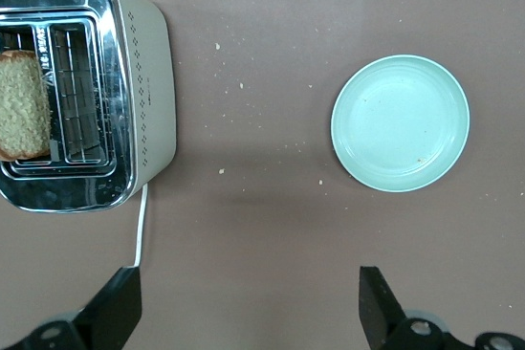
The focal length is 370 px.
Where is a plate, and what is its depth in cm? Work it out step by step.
Location: (400, 118)
Opposite edges: (331, 123), (469, 123)
Size in the image = 469 − 331 = 138 px
Actual size ≈ 19.7 cm
Distance from the camera = focal length × actual size ÷ size in the image = 370 × 19.7 ÷ 138 = 52.8 cm
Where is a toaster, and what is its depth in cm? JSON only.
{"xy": [98, 38], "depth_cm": 35.4}
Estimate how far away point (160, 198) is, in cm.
56.8
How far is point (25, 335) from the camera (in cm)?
61.2
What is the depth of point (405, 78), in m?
0.528
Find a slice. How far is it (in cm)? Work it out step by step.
Location: (7, 98)
Opposite edges: (0, 55), (15, 159)
Size in the image = √((15 − 0)² + (159 − 55)²) = 105 px
Actual size ≈ 9.7 cm
Distance from the camera = focal length × actual size ÷ size in the image = 370 × 9.7 ÷ 105 = 34.2 cm
